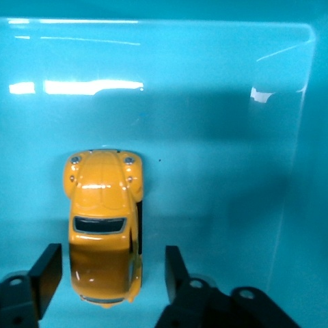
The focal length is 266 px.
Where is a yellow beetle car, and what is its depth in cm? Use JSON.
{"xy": [105, 229], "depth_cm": 14.4}
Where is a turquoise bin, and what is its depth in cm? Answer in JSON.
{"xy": [217, 137], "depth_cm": 16.6}
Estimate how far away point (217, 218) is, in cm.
17.8
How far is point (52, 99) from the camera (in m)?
0.165
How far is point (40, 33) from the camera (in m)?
0.156
